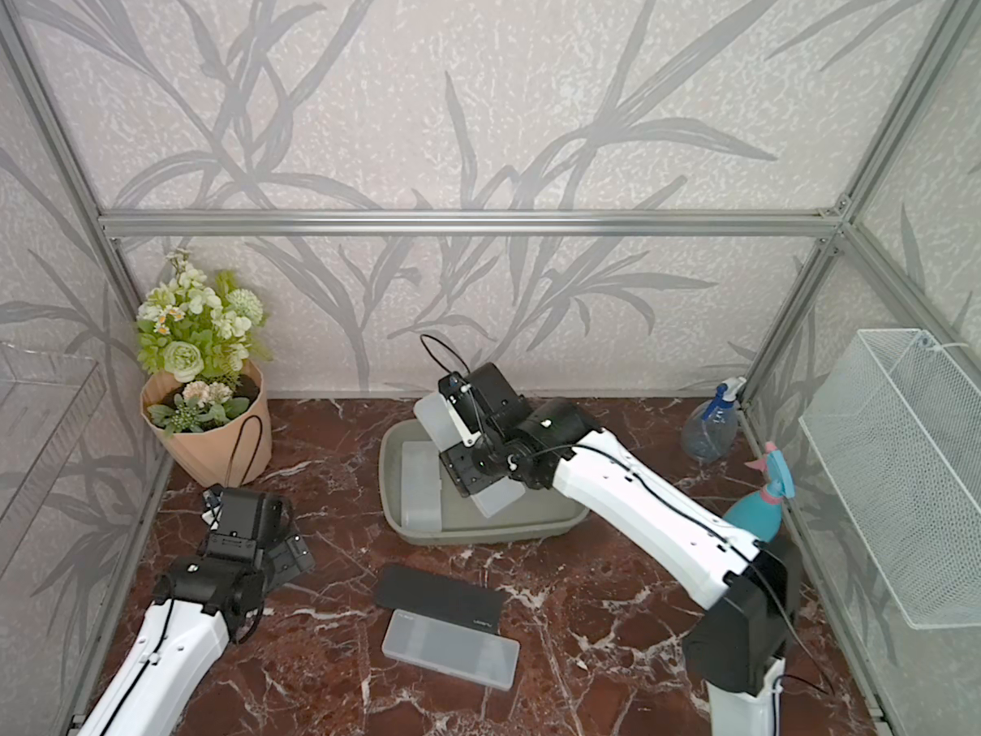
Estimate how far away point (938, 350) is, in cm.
76.4
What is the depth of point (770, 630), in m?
0.524
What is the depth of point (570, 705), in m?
0.848
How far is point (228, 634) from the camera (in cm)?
55.1
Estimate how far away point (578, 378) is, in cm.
125.5
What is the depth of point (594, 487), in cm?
55.1
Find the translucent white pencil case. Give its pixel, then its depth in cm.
(419, 484), 106.6 cm
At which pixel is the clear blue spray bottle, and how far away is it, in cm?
(709, 435), 114.9 cm
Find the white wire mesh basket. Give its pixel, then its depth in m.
(938, 516), 0.788 m
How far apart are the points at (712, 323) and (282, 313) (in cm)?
82.0
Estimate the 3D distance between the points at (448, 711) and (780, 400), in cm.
87.2
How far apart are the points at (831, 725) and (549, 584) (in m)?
0.423
